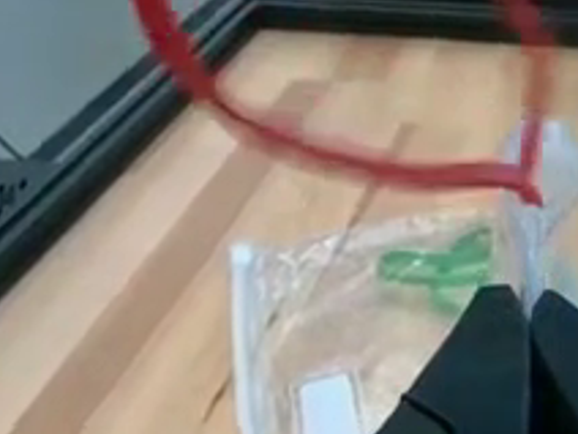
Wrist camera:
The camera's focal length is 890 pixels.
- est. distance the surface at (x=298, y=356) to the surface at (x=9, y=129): 1913 mm
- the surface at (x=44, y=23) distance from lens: 2697 mm
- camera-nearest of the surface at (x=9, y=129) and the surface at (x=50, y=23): the surface at (x=9, y=129)
